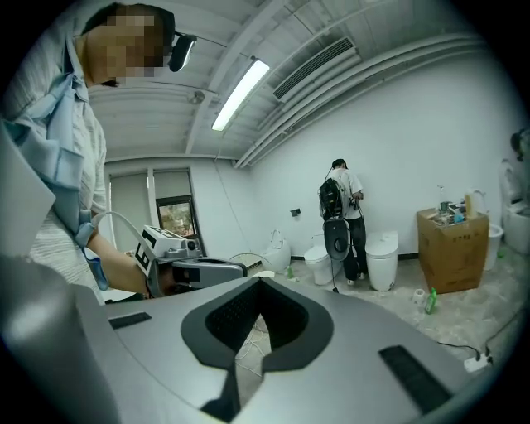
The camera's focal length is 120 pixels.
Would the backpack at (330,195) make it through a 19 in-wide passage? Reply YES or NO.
YES.

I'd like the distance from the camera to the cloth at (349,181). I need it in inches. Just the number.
45.7

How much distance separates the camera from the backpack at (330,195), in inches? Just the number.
46.8

